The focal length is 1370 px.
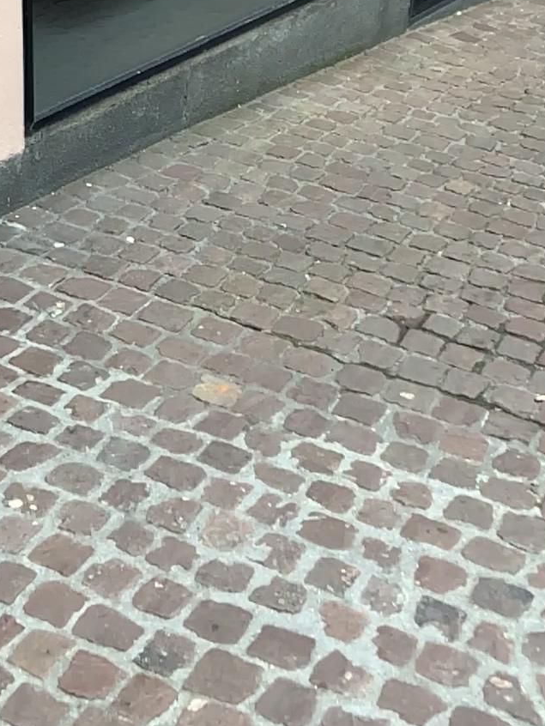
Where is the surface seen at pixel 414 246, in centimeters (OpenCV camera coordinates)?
(38, -31, 366)

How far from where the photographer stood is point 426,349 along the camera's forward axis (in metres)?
3.19

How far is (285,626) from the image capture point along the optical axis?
7.63 feet

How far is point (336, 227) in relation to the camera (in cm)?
369

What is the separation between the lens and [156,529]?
8.23 feet

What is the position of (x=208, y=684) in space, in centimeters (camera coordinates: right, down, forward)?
(-10, 49, 219)

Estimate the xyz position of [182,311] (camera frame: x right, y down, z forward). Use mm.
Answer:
(-212, -121, 3204)

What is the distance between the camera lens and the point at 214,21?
14.2 ft

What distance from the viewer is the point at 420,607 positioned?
2405mm

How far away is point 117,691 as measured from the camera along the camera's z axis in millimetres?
2161

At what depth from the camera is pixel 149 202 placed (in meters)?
3.66

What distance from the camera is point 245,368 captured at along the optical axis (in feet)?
9.92
